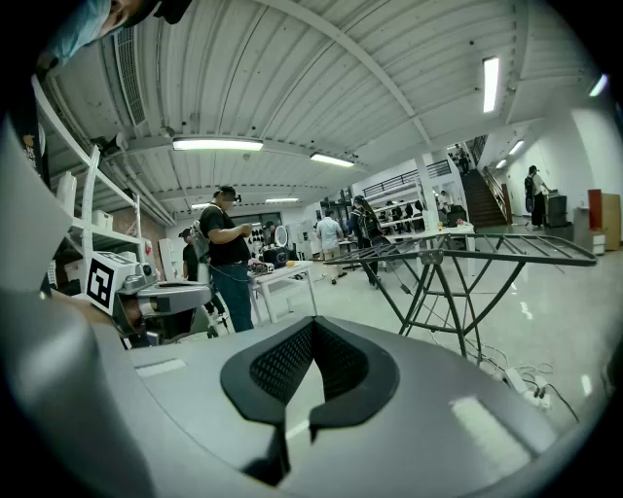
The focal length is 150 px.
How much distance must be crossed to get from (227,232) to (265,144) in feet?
6.229

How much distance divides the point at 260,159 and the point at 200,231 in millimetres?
2315

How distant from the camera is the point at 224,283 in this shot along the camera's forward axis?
3.979 feet

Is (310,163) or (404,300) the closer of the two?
(404,300)

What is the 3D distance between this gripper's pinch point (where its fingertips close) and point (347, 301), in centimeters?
216.9

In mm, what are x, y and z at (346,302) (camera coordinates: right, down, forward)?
(471, 825, 2029)

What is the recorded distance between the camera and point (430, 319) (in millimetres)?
1134

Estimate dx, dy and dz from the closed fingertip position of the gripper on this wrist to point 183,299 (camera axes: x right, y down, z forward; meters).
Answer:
(-0.143, 0.008, 0.025)

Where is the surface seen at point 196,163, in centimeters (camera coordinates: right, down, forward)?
(-227.4, -160.0, 217.0)

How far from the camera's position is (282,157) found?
9.460 ft

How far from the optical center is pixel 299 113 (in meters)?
1.730

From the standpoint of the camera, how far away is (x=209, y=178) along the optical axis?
9.400 feet

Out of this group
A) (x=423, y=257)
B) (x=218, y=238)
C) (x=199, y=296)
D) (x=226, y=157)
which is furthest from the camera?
(x=226, y=157)

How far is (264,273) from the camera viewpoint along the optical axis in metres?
1.335

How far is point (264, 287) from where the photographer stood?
1212mm

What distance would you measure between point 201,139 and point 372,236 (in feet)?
8.826

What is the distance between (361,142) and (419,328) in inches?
137.44

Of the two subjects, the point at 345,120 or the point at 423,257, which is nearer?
the point at 423,257

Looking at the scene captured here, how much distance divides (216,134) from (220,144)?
0.503m

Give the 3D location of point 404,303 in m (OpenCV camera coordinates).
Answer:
(1.118, 0.711, 1.573)

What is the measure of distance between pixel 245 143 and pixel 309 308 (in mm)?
2529

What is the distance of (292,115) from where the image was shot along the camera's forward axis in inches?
68.67

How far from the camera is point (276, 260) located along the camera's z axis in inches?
61.03

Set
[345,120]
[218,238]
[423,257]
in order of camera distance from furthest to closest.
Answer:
[345,120] > [218,238] > [423,257]

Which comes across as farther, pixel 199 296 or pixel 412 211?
pixel 412 211

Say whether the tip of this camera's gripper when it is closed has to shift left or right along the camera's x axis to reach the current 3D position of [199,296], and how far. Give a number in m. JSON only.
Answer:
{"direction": "left", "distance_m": 0.133}

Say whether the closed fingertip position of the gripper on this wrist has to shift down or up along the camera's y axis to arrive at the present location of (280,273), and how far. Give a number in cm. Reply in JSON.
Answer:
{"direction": "down", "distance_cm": 19.7}
